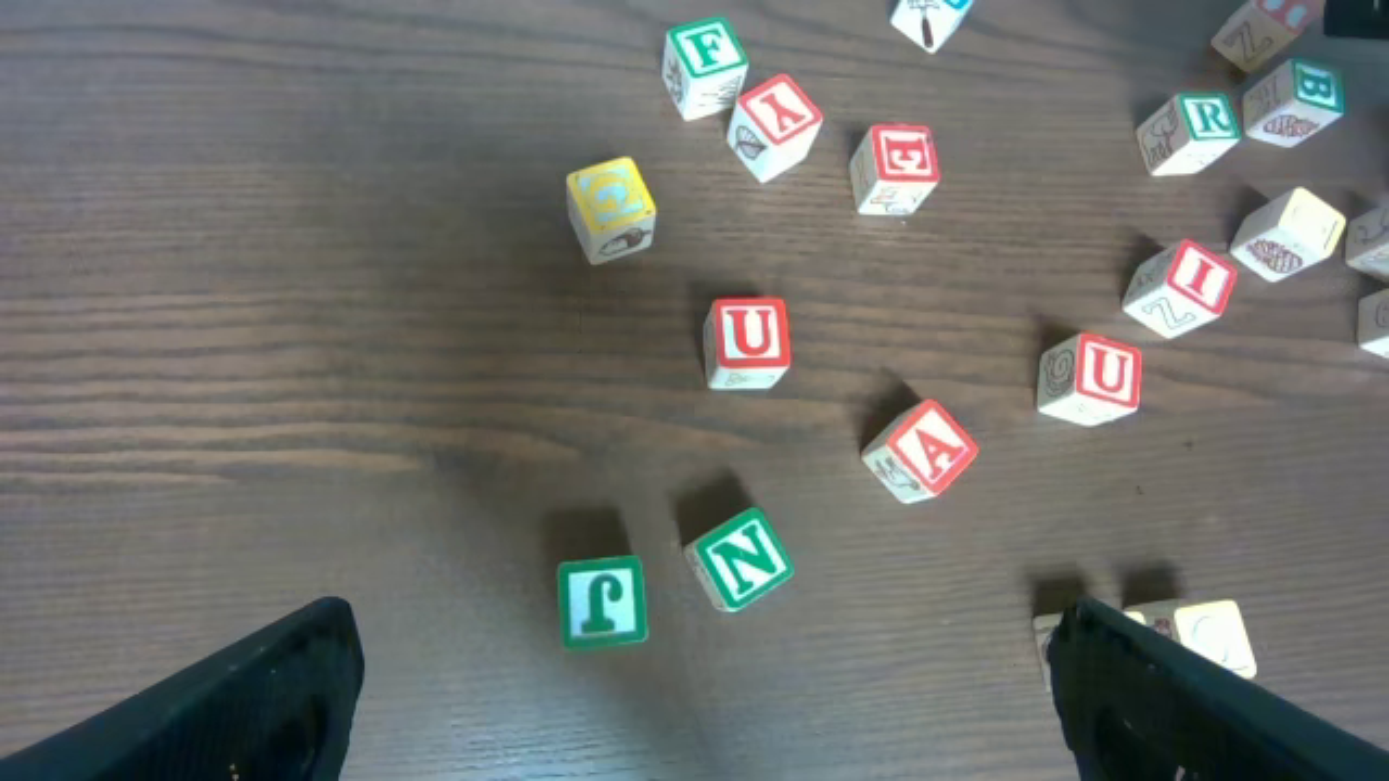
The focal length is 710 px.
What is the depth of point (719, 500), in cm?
29.8
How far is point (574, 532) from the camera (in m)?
0.286
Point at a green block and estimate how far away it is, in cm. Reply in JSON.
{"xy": [600, 582], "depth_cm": 25.3}
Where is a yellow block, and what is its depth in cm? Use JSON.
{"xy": [610, 194], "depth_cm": 29.6}
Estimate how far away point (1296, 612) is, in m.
0.321
